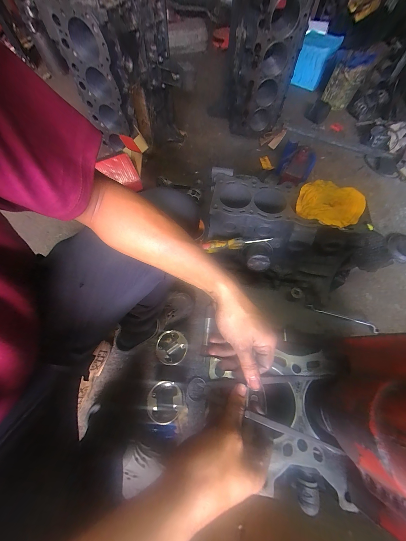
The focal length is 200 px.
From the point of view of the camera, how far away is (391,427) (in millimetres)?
158

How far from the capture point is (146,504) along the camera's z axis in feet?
0.612

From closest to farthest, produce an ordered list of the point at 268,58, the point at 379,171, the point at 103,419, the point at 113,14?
the point at 103,419, the point at 113,14, the point at 268,58, the point at 379,171

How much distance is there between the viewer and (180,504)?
0.175m

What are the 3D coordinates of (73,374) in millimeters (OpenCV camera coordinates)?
(-232, 186, 354)

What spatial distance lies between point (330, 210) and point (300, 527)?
751 millimetres

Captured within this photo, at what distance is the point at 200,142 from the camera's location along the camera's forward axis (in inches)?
43.56

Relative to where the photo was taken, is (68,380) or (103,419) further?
(103,419)

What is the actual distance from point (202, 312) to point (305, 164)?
62.7 centimetres

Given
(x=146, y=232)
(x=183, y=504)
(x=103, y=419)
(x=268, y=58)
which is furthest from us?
(x=268, y=58)

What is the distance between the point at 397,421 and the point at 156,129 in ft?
4.168

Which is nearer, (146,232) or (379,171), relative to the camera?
(146,232)

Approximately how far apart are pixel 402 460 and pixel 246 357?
14.0 cm

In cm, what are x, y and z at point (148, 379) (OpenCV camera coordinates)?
(-16.2, 32.6, 59.1)

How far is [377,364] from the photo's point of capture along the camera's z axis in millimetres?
210

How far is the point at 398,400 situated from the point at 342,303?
59.2 cm

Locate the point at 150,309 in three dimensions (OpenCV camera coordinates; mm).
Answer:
(-129, 95, 483)

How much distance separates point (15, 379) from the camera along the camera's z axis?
0.813 ft

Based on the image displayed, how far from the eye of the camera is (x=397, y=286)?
0.693m

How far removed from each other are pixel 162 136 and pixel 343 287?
1097mm

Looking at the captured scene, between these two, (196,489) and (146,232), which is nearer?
(196,489)

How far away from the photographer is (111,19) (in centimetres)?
58.8

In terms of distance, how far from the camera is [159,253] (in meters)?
0.274
